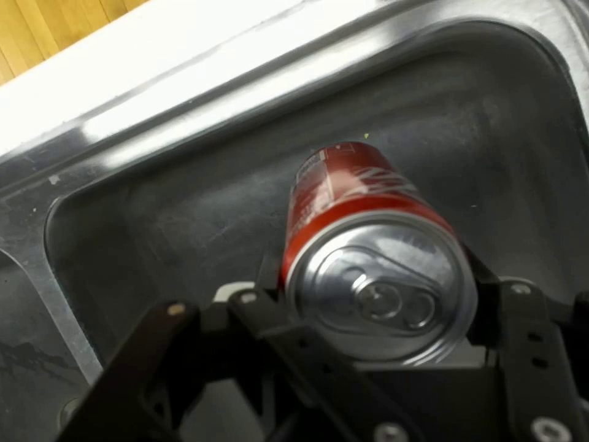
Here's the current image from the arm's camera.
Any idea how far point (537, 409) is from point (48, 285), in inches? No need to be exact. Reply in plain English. distance from point (537, 409) to point (48, 285) is roughly 13 inches
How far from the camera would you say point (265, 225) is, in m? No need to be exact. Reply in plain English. Looking through the camera, point (265, 225) is about 0.41 metres away.
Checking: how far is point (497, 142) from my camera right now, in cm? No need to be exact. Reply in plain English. The depth of point (497, 142) is 35 centimetres.
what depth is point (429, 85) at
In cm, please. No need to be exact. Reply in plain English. Relative to the camera, point (429, 85) sits at a depth of 35 centimetres.
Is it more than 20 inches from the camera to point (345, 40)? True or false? false
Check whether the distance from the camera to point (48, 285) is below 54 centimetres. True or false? true
